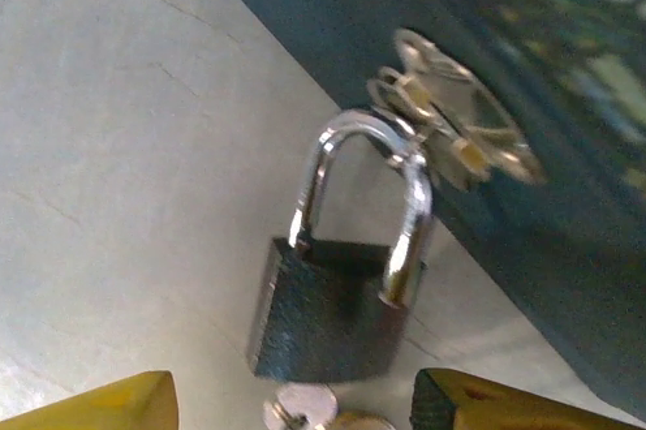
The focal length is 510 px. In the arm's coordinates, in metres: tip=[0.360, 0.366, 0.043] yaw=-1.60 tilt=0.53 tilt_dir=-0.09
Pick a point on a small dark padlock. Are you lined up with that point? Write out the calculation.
Small dark padlock: pixel (336, 299)
Going straight down, the gripper lands at: (294, 387)
Gap right in the image ≈ 0.007 m
Gap up in the image ≈ 0.018 m
Image right, in the arm's axes = (cos(yaw), sin(yaw)) = (cos(-1.60), sin(-1.60)) = (-0.029, -1.000)
Image up, in the arm's axes = (-sin(yaw), cos(yaw)) = (1.000, -0.029)
Move = gap right × image right + gap up × image up = 0.007 × (-0.029, -1.000) + 0.018 × (1.000, -0.029) = (0.018, -0.008) m
New position = tip + move = (0.360, 0.366) + (0.018, -0.008) = (0.378, 0.358) m
Distance to move = √(0.018² + (-0.008)²) = 0.01970 m
Lined up (within 0.02 m)? 0.01970 < 0.02, so yes
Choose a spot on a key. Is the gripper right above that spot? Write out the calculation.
Key: pixel (313, 403)
Going straight down, the gripper lands at: (294, 387)
Gap right in the image ≈ 0.004 m
Gap up in the image ≈ -0.009 m
Image right, in the arm's axes = (cos(yaw), sin(yaw)) = (cos(-1.60), sin(-1.60)) = (-0.029, -1.000)
Image up, in the arm's axes = (-sin(yaw), cos(yaw)) = (1.000, -0.029)
Move = gap right × image right + gap up × image up = 0.004 × (-0.029, -1.000) + (-0.009) × (1.000, -0.029) = (-0.009, -0.004) m
New position = tip + move = (0.360, 0.366) + (-0.009, -0.004) = (0.351, 0.362) m
Distance to move = √((-0.009)² + (-0.004)²) = 0.010 m
Lined up (within 0.02 m)? 0.010 < 0.02, so yes
